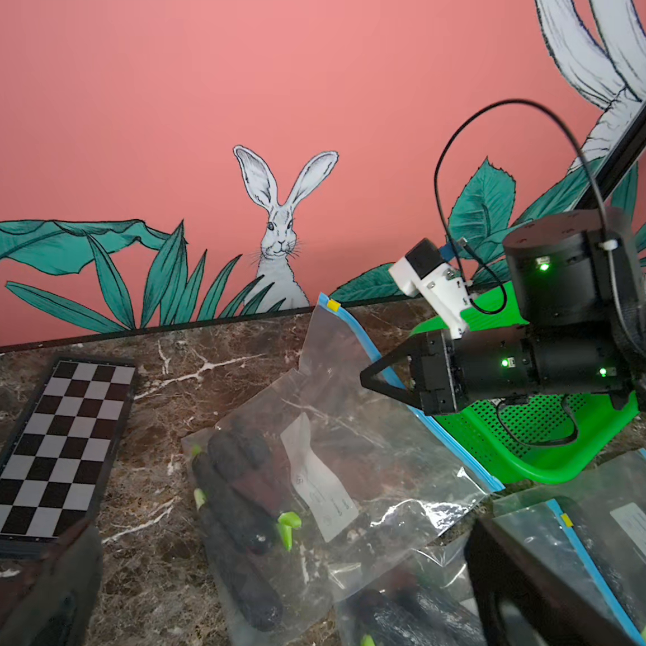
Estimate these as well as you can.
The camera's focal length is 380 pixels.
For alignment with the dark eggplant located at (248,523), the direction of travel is left.
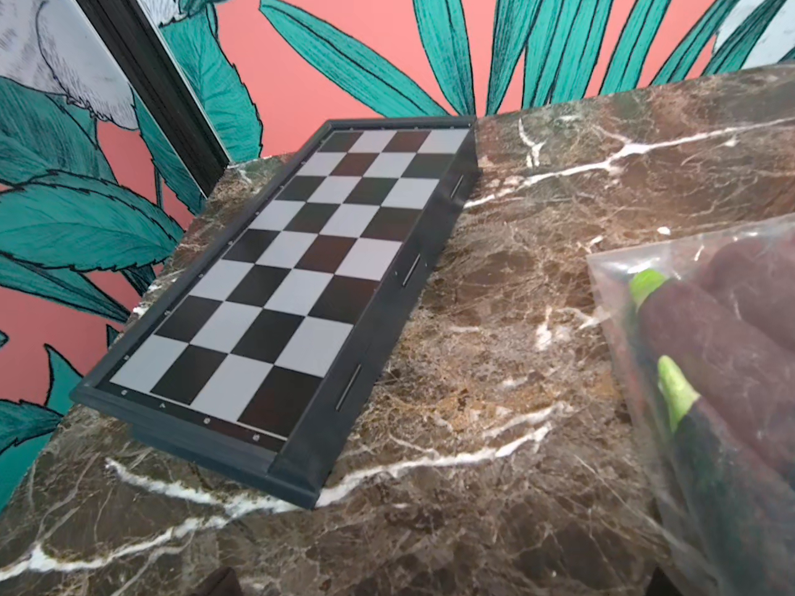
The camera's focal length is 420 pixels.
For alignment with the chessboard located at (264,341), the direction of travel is left.
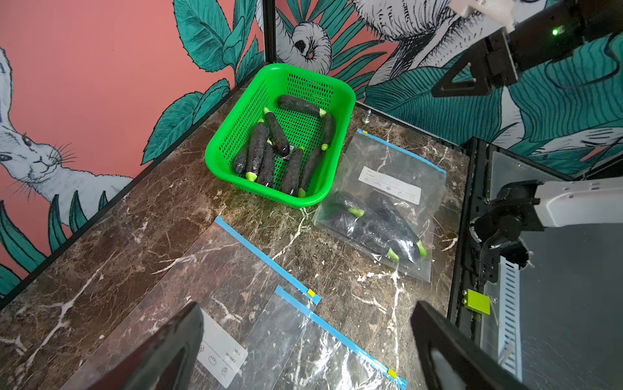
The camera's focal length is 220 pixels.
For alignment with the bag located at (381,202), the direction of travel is right.
